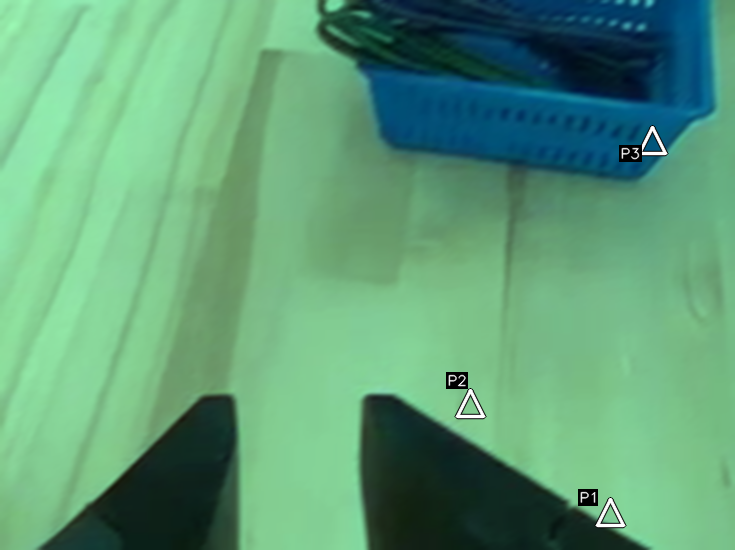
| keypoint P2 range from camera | 15 inches. |
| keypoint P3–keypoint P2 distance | 6 inches. |
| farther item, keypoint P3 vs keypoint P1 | Keypoint P3. |
